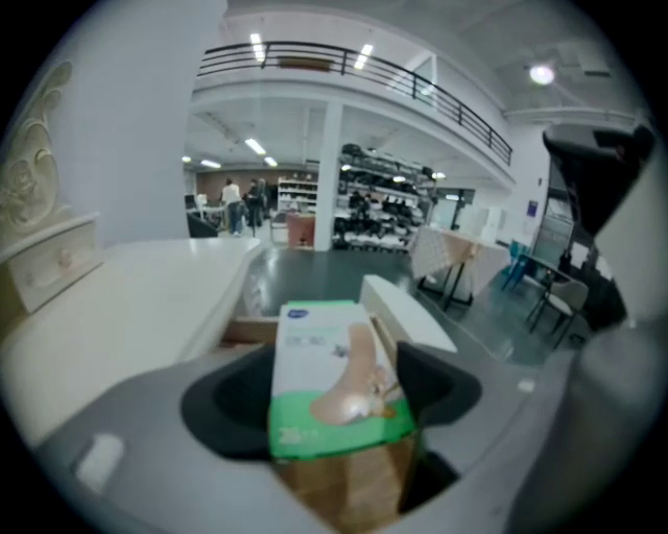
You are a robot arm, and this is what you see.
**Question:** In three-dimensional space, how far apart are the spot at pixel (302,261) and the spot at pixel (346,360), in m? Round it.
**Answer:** 2.11

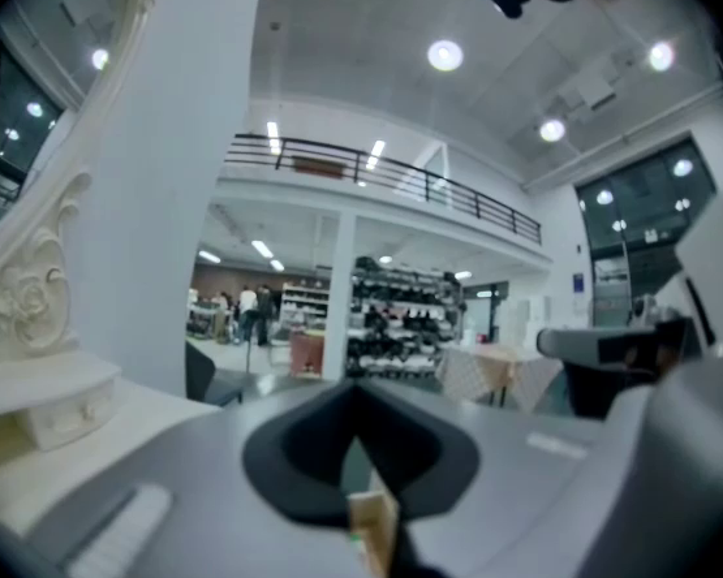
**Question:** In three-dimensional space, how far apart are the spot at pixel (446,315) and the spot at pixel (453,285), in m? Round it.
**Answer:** 0.51

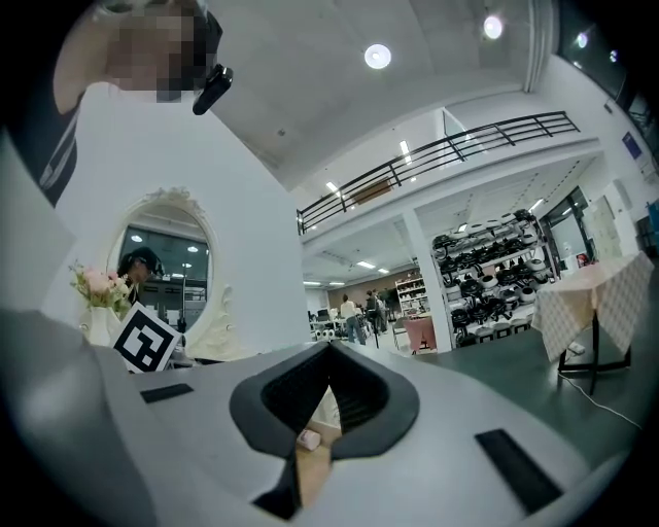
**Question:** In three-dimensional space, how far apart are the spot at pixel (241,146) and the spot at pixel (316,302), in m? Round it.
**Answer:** 4.98

